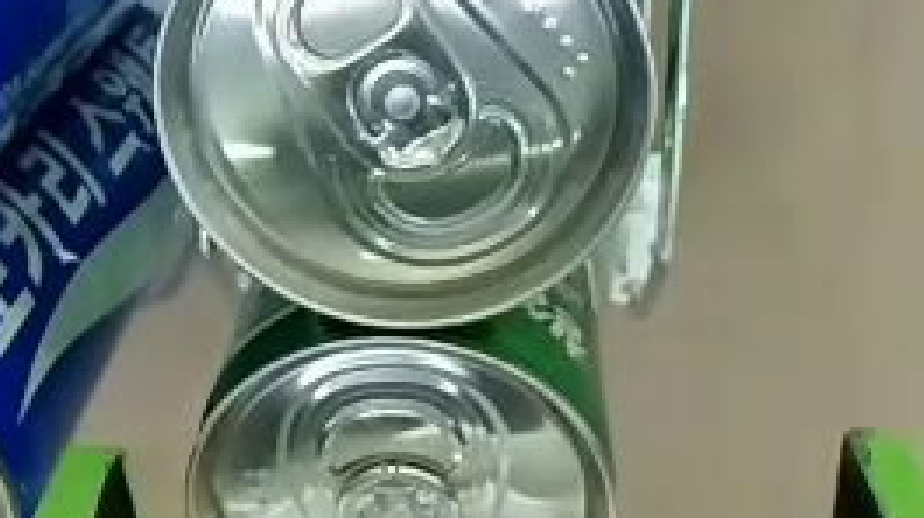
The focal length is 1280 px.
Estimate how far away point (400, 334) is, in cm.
13.8
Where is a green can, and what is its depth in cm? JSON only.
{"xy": [400, 491], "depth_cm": 14.2}
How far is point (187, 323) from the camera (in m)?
0.30
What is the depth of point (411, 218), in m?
0.13
